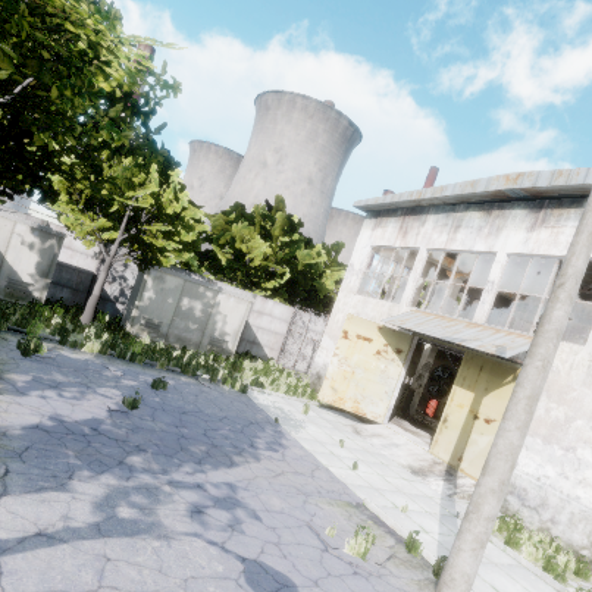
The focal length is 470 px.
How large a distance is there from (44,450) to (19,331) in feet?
28.6

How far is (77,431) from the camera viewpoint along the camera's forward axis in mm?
8975

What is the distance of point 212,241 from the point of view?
29384 millimetres

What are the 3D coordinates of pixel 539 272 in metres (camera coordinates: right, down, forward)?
(13.23, -1.20, 26.22)

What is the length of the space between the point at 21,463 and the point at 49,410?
102 inches

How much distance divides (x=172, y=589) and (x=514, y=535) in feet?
30.2

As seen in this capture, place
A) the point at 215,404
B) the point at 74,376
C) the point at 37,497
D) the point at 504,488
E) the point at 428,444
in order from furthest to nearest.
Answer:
the point at 428,444 > the point at 215,404 > the point at 74,376 > the point at 504,488 > the point at 37,497

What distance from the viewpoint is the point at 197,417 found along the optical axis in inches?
496

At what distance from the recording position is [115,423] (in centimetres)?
1007

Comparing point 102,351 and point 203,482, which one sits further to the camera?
point 102,351

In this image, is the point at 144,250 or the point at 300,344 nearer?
the point at 144,250

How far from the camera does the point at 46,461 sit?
7372 mm

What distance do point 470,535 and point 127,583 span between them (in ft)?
17.4

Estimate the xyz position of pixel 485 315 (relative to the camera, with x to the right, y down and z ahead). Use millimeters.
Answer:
(6677, 727, 16886)

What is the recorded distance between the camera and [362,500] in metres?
10.8

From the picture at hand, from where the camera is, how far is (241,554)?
672 centimetres

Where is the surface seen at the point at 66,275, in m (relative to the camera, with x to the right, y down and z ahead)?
(-11.51, -0.98, 23.25)

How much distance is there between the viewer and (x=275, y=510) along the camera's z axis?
8.60m

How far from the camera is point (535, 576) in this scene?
9.89 metres

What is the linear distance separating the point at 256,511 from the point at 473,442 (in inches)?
383

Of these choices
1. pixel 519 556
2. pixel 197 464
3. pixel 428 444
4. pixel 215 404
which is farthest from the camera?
pixel 428 444

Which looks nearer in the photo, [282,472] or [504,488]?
[504,488]

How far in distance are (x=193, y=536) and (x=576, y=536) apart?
10.5 metres
